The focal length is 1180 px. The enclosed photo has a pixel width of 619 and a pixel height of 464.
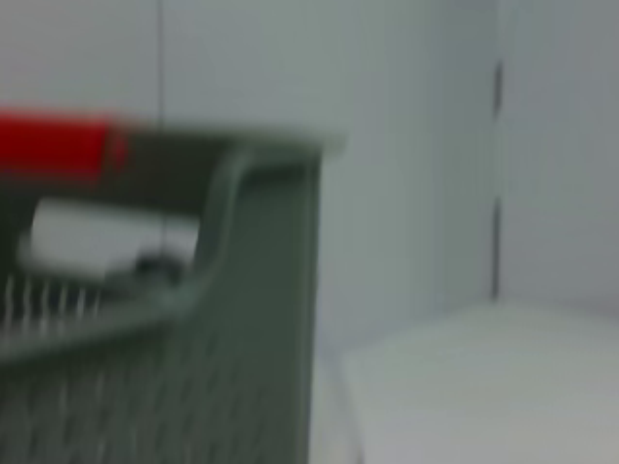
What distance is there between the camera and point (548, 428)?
0.69m

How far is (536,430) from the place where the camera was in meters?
0.69

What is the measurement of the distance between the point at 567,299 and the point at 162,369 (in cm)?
73.6

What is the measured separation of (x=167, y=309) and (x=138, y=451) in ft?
0.12

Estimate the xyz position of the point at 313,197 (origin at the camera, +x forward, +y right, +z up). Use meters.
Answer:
(0.351, 0.001, 0.010)

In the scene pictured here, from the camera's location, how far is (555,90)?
970 mm

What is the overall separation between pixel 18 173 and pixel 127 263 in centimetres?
21.1

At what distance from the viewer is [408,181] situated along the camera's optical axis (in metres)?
0.90

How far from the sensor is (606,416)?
0.71 metres

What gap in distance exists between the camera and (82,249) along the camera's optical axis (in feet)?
2.14

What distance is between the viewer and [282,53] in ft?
2.49

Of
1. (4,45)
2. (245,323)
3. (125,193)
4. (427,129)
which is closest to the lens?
(245,323)

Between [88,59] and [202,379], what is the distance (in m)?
0.35

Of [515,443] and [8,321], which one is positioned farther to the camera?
[515,443]

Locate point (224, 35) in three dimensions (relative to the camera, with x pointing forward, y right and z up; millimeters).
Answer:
(714, -52, 120)

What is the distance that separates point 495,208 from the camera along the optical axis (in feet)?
3.30

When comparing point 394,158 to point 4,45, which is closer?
point 4,45

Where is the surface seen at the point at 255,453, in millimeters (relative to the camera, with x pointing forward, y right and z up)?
(337, -15, -62)

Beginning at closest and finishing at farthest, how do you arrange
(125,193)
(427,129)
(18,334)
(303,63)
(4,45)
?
(18,334), (125,193), (4,45), (303,63), (427,129)

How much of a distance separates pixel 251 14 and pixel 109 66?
124 millimetres

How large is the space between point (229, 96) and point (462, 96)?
284 millimetres

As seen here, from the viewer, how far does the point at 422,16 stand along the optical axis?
34.92 inches

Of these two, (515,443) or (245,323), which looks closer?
(245,323)
